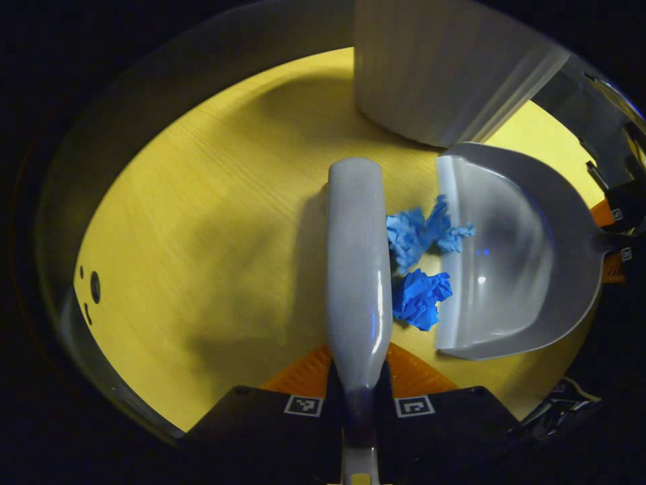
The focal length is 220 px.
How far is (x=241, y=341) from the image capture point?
147 millimetres

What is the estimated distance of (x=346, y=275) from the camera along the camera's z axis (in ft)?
0.32

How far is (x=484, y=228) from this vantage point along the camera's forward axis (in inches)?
5.87

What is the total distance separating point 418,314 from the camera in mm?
119

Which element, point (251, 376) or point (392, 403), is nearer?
point (392, 403)

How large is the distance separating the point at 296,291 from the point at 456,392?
12.3 cm

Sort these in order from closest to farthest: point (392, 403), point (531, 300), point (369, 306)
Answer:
1. point (392, 403)
2. point (369, 306)
3. point (531, 300)

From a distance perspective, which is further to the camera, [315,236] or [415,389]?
[315,236]

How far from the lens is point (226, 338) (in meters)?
0.15

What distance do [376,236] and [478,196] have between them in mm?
134

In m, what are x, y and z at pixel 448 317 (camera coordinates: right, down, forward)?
(0.096, 0.068, 0.138)

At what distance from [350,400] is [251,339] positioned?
9.7 cm

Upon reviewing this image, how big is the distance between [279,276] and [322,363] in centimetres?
7.7

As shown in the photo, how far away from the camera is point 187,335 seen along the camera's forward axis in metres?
0.15

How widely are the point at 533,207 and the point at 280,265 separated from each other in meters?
0.28

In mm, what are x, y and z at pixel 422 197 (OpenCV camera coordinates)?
(79, -43, 157)

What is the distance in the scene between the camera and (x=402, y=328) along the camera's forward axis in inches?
5.63

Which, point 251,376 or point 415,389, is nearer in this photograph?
point 415,389

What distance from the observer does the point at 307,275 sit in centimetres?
15.2

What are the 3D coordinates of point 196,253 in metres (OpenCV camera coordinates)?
(-0.115, 0.010, 0.170)

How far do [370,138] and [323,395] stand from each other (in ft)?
0.71

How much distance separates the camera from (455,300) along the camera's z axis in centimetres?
14.0

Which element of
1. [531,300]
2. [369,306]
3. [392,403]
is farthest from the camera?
[531,300]
